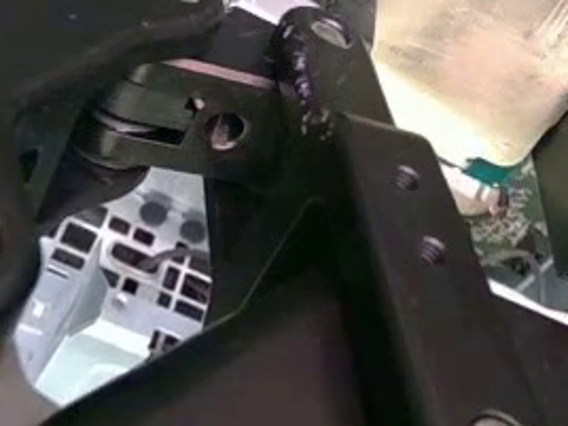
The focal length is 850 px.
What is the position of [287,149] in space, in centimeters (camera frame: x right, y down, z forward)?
(0.1, -0.8, 10.2)

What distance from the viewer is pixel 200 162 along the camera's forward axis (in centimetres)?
10.8

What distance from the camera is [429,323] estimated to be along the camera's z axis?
2.77 inches

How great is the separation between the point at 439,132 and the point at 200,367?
93 millimetres

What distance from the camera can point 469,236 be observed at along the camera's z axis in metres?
0.08

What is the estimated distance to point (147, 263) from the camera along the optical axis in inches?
13.01

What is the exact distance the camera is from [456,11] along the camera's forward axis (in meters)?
0.13

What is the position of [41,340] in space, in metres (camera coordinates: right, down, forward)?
(-0.074, 0.038, 0.284)

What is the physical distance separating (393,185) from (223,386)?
2.7cm

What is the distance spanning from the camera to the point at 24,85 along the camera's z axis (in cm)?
8.1

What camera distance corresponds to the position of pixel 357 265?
7.7cm

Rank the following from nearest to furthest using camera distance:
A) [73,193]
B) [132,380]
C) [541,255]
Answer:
[132,380] → [73,193] → [541,255]

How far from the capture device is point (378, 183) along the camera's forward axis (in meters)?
0.08

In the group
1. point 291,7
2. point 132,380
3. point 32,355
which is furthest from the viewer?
point 32,355

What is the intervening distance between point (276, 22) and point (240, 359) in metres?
0.06

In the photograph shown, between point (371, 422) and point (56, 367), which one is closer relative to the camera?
point (371, 422)

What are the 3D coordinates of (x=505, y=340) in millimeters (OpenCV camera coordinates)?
(19, 11, 73)

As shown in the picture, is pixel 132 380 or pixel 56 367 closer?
pixel 132 380

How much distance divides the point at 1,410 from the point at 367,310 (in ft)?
0.09

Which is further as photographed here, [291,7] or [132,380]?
[291,7]

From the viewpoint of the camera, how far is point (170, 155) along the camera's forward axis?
0.11m

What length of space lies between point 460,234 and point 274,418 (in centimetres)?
2.7

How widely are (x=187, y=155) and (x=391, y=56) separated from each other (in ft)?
0.16
